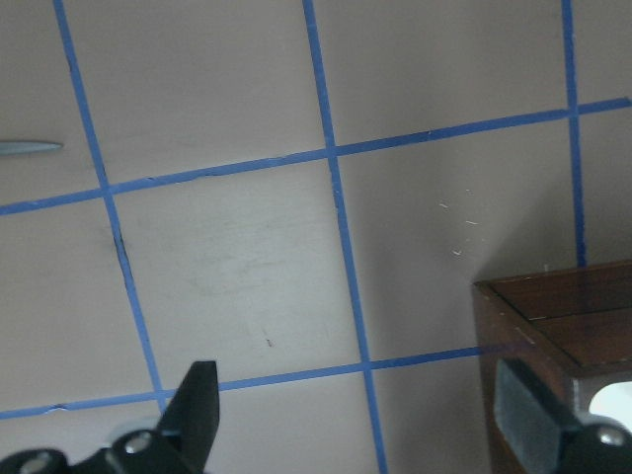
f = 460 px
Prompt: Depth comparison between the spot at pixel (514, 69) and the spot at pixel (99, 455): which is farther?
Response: The spot at pixel (514, 69) is deeper.

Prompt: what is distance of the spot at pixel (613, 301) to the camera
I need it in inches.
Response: That's 15.4 inches.

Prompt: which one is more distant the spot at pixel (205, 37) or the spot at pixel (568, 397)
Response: Looks like the spot at pixel (205, 37).

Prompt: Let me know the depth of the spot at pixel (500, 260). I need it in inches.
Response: Approximately 18.3 inches.

